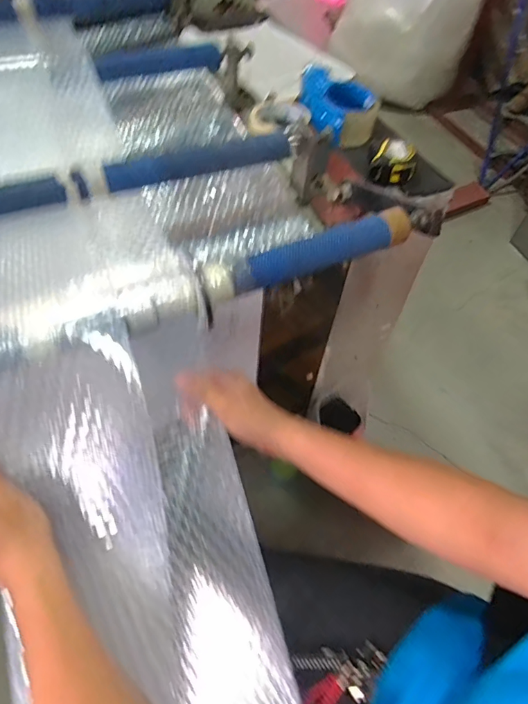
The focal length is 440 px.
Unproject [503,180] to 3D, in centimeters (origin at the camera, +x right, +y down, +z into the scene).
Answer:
(109.2, -78.2, 202.4)

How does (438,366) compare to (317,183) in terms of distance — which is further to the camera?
(438,366)

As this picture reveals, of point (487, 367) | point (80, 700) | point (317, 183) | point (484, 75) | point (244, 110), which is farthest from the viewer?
point (484, 75)

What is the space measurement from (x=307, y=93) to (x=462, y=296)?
1112 mm

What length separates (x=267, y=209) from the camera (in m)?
0.593

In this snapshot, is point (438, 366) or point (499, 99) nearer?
point (438, 366)

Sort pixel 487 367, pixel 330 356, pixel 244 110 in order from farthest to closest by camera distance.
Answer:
1. pixel 487 367
2. pixel 330 356
3. pixel 244 110

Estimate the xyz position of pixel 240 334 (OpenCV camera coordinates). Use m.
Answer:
(-0.035, -0.027, 0.671)

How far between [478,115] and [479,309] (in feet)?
3.685

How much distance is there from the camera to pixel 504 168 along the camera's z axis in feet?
6.558

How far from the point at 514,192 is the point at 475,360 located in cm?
76.9

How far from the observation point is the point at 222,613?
38.6 centimetres

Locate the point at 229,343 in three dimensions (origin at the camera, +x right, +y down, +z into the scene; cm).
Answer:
(-5.2, -1.3, 67.5)

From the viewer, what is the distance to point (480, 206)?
70.44 inches

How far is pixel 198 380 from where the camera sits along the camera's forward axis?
42.7cm

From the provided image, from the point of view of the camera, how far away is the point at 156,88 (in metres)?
0.762

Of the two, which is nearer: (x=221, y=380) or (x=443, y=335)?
(x=221, y=380)

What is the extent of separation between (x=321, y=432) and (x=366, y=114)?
53.7cm

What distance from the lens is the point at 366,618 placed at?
450 millimetres

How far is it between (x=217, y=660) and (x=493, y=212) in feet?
6.186

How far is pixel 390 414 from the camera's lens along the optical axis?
1259 mm

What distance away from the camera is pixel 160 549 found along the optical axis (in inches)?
16.32

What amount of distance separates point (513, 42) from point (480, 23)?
0.566ft
